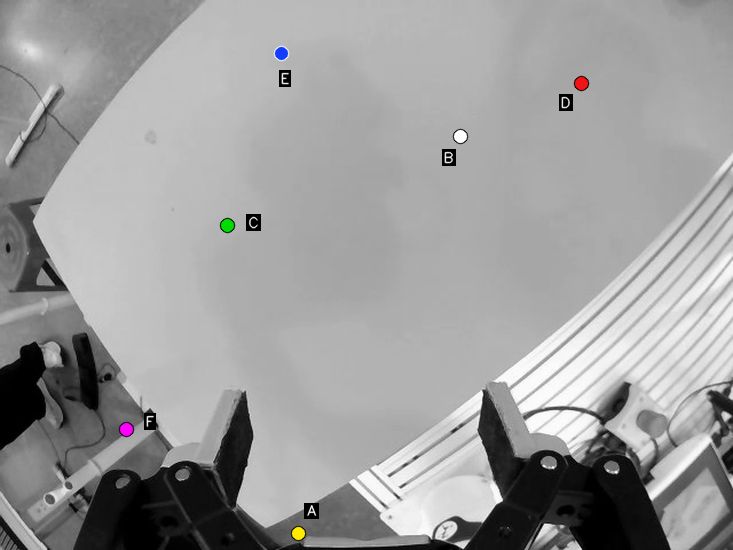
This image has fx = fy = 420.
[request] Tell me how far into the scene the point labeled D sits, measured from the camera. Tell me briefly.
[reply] Approximately 0.392 m.
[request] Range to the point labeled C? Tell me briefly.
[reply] Approximately 0.465 m.
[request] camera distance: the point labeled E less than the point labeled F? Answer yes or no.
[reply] yes
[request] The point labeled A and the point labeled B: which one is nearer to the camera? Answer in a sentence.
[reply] It's the point labeled B.
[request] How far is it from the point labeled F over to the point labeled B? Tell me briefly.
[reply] ~1.833 m
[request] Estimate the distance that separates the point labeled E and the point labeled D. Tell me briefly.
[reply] About 0.349 m apart.
